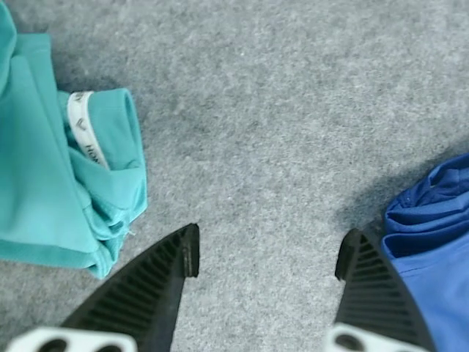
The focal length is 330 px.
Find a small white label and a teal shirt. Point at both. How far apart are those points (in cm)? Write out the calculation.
Small white label: pixel (77, 106), depth ≈ 16.2 cm
Teal shirt: pixel (74, 191), depth ≈ 15.1 cm
Gap across the image ≈ 4.1 cm
Depth gap = 16.2 − 15.1 = 1.1 cm
Distance = √(gap across the image² + depth gap²) = √(4.1² + 1.1²) = 4.2 cm
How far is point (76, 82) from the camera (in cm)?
18.4
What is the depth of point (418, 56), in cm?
20.4
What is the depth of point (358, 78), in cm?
20.2
